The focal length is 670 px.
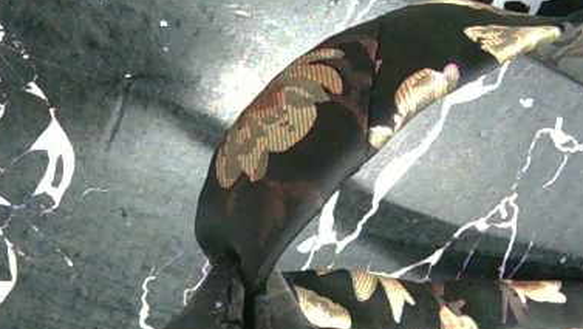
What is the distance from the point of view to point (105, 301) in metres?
0.216

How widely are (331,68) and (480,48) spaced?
0.114 ft

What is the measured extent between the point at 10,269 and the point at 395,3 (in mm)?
140

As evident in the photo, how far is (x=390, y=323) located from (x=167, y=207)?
8.6cm

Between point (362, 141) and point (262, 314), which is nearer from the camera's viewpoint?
point (262, 314)

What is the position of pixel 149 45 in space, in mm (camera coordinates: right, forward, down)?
(-38, 181, -32)

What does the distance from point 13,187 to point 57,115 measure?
0.088ft

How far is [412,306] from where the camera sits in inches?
9.13

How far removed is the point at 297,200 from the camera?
12.8 cm

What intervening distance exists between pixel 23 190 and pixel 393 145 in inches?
4.43

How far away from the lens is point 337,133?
132 millimetres

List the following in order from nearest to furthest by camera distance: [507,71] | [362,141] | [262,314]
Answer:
[262,314], [362,141], [507,71]

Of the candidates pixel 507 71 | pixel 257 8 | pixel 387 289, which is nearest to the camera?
pixel 257 8

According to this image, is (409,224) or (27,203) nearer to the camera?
(27,203)

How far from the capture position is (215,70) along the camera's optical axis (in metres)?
0.188

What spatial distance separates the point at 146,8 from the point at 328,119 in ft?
0.230

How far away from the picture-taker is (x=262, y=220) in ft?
0.424

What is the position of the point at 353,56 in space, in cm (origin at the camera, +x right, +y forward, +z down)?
(1.3, 14.1, -2.2)

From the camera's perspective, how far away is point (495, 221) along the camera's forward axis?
23.5 cm

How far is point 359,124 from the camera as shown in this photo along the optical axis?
0.437 feet

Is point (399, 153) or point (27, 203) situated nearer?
point (27, 203)

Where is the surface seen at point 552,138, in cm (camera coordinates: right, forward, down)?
(8.6, 22.4, -0.8)

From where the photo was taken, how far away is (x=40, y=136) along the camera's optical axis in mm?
185
